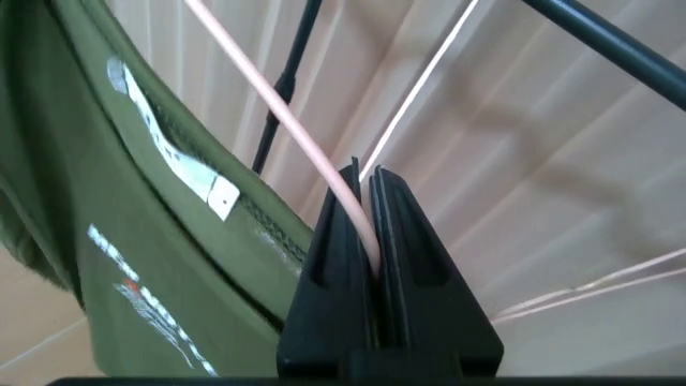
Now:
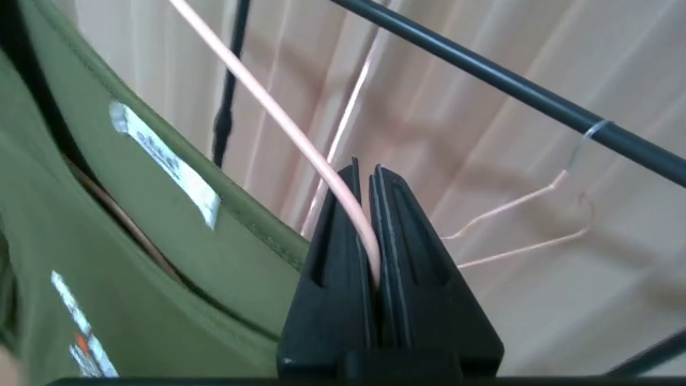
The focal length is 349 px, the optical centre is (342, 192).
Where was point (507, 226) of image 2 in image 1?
[581, 239]
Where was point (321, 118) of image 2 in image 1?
[381, 88]
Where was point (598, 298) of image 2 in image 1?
[669, 329]
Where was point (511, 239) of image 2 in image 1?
[583, 253]
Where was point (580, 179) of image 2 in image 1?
out of view
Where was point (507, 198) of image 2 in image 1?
[590, 210]
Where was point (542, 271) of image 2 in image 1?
[610, 291]
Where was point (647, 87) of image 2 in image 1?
out of view
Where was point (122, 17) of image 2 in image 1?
out of view
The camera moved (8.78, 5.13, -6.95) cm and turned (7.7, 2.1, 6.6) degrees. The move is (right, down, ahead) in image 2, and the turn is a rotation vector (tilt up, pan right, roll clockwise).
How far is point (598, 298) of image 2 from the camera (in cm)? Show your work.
Match in image 1: (669, 329)
Lens distortion: small
Corrected for the turn = (669, 329) rotated by (-7.7, -2.1, -6.6) degrees = (679, 341)
Shift in x = 679 - 598 = 81 px
Pixels from centre = 679 - 342 = 337 px
Depth = (focal length · move right - pixels from centre · move ahead) / shift = (349 · 8.78 - 337 · (-6.95)) / 81 = (3064.22 - (-2342.15)) / 81 = 5406.37 / 81 = 66.7 cm
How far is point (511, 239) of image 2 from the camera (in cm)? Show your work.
Match in image 1: (583, 253)
Lens distortion: small
Corrected for the turn = (583, 253) rotated by (-7.7, -2.1, -6.6) degrees = (579, 273)
Shift in x = 579 - 511 = 68 px
Pixels from centre = 579 - 342 = 237 px
Depth = (focal length · move right - pixels from centre · move ahead) / shift = (349 · 8.78 - 237 · (-6.95)) / 68 = (3064.22 - (-1647.15)) / 68 = 4711.37 / 68 = 69.3 cm
